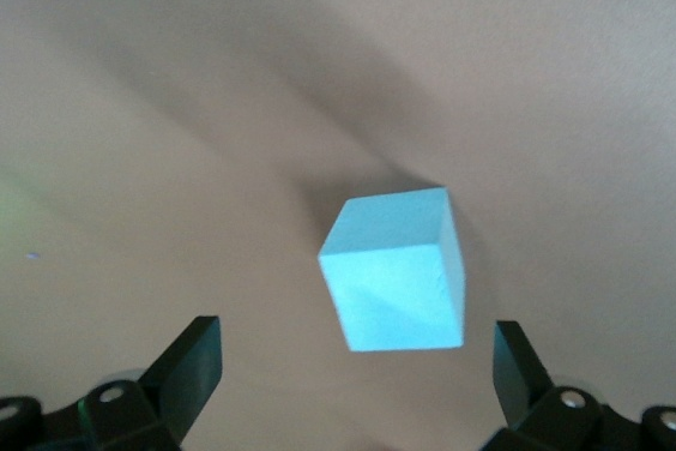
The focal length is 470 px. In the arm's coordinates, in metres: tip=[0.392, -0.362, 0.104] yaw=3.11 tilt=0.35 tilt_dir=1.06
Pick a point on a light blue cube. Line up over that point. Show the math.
Light blue cube: at (396, 271)
Going straight down, the gripper lands at: (384, 257)
Error right in the image ≈ 0.005 m
Error up in the image ≈ -0.008 m
Image right, in the arm's axes = (cos(yaw), sin(yaw)) = (cos(3.11), sin(3.11)) = (-1.000, 0.032)
Image up, in the arm's axes = (-sin(yaw), cos(yaw)) = (-0.032, -1.000)
Move = error right * image right + error up * image up = 0.005 * (-1.000, 0.032) + (-0.008) * (-0.032, -1.000) = (-0.005, 0.008) m
Target = tip + move = (0.392, -0.362) + (-0.005, 0.008) = (0.387, -0.354) m
Length of the move = sqrt((-0.005)^2 + 0.008^2) = 0.009 m
Already lined up (within 0.02 m)? 0.009 < 0.02, so yes
